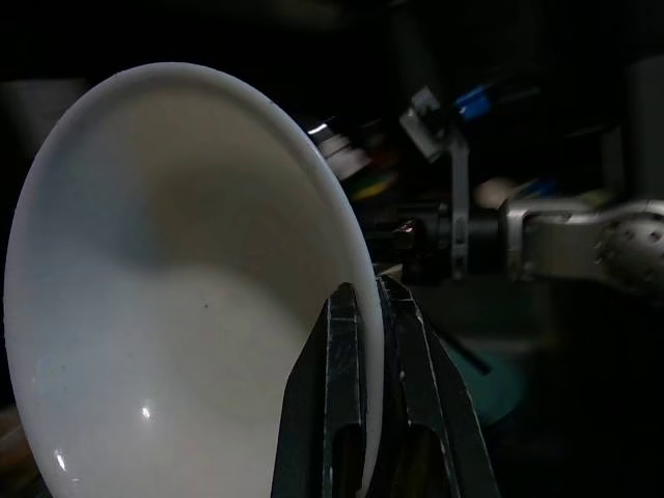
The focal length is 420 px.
How far into the scene is the point at (x=226, y=168), counting from the camera? Say it as you would aloud. twelve centimetres
Please determine how far apart the point at (x=601, y=266) and the point at (x=429, y=255) are. Say it as you would aloud. eleven centimetres
How do the point at (x=170, y=426) and the point at (x=269, y=186) compare, which is closer to the camera? the point at (x=269, y=186)
The point at (x=429, y=255) — depth? Say it as you would aloud. thirty centimetres
The point at (x=446, y=399) and the point at (x=78, y=280): how much farther off is the second one? Say it as you would aloud. eight centimetres
Estimate the real-world distance between the point at (x=78, y=280) and the point at (x=269, y=186). Say it as you would aloud. eight centimetres
the camera and the point at (x=601, y=266) more than 50 centimetres apart? no
